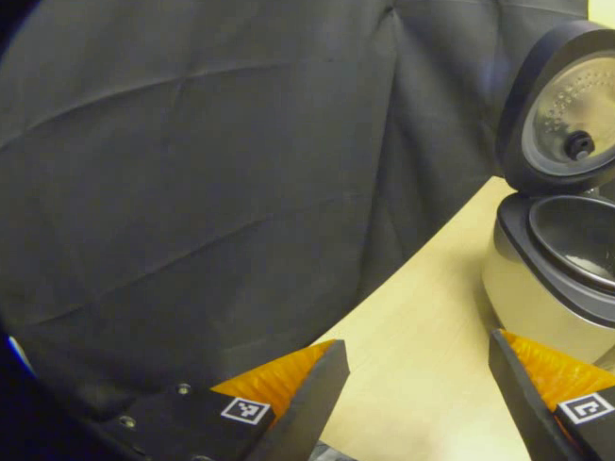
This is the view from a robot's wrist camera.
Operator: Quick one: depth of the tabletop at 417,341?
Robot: 35.1 cm
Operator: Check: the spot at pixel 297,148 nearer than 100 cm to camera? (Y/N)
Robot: Y
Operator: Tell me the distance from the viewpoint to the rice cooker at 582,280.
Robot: 19.1 cm
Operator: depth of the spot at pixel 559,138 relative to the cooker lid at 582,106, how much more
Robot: 4.8 cm
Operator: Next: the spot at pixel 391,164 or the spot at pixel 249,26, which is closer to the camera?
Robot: the spot at pixel 249,26
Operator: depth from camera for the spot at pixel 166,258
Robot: 68.6 cm
